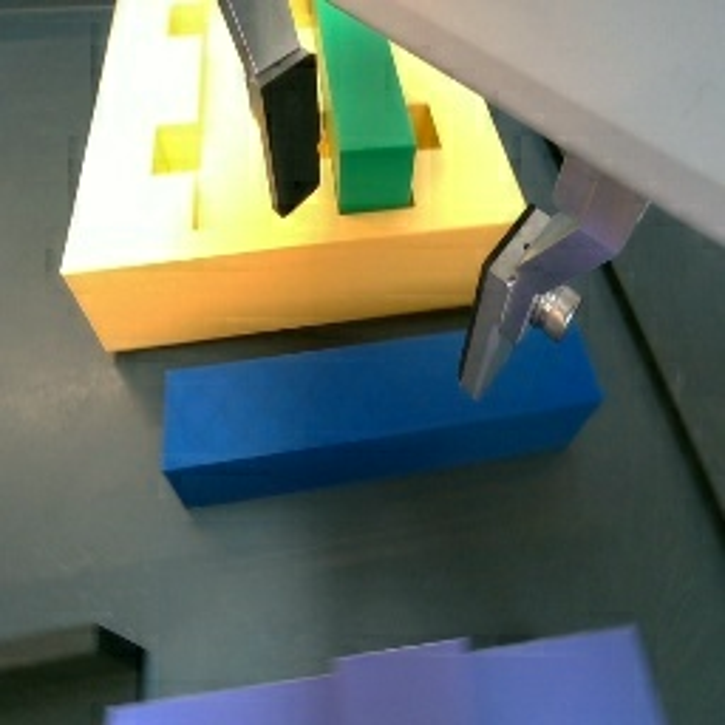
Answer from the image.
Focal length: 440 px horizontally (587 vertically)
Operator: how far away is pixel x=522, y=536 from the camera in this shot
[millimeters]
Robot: around 214 mm
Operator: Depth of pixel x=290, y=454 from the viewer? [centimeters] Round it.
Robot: around 19 cm
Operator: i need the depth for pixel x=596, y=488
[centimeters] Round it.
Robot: around 23 cm
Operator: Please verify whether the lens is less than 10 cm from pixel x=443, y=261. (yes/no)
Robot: no
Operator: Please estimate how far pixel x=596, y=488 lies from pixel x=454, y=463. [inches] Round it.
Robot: around 3 in
